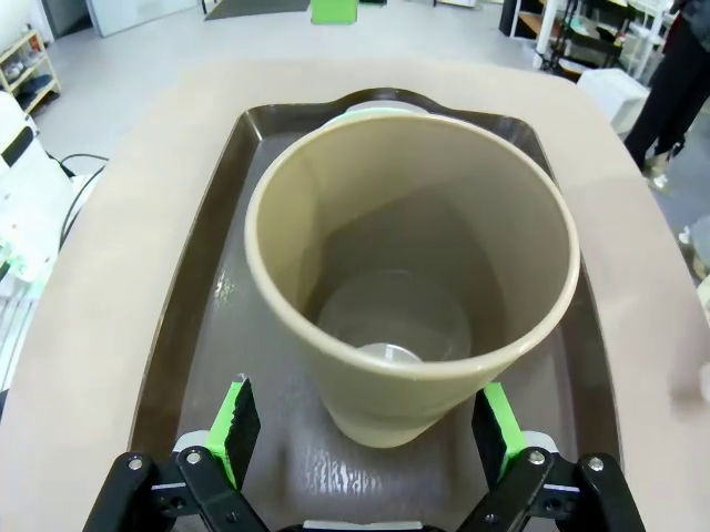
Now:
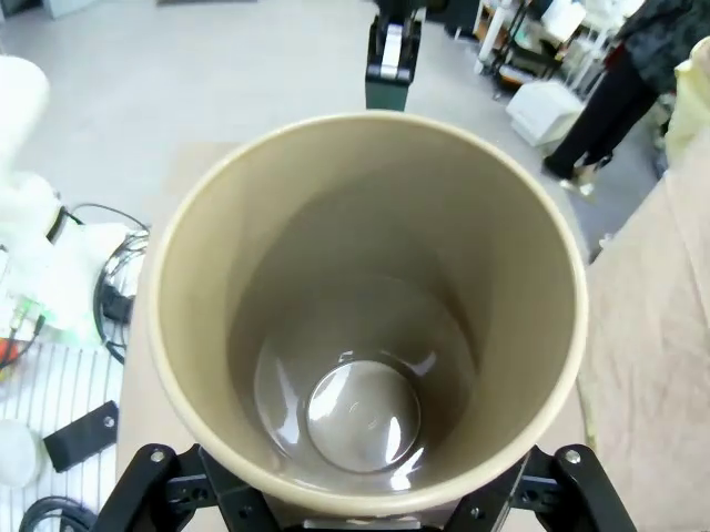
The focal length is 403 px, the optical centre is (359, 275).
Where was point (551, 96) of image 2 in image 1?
[614, 83]
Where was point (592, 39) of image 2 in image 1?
[649, 24]
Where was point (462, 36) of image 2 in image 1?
[517, 33]
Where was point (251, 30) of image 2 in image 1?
[300, 36]
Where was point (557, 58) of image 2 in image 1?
[616, 43]
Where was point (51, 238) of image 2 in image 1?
[10, 157]
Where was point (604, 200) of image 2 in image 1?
[679, 192]
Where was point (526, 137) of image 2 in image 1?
hidden
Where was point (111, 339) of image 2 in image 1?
hidden
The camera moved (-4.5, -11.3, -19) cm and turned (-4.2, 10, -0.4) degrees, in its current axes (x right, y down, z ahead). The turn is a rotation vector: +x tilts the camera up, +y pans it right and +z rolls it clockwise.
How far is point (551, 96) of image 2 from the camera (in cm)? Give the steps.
Match in image 1: (614, 83)
Lens distortion: too large to triangulate
Estimated depth ≈ 195.8 cm
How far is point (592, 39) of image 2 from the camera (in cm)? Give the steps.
Match in image 1: (649, 24)
Lens distortion: too large to triangulate
Estimated depth ≈ 211.0 cm
